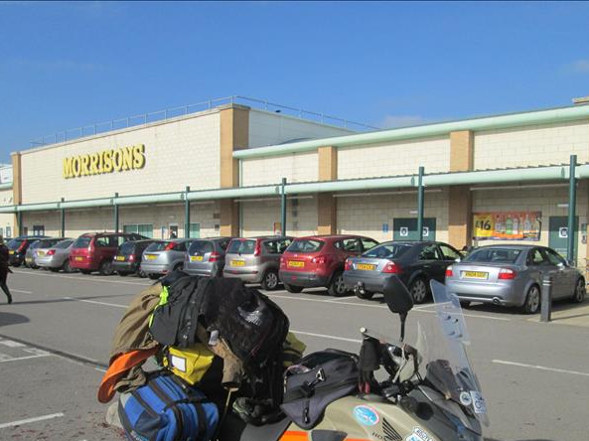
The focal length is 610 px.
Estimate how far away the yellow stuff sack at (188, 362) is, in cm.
305.9
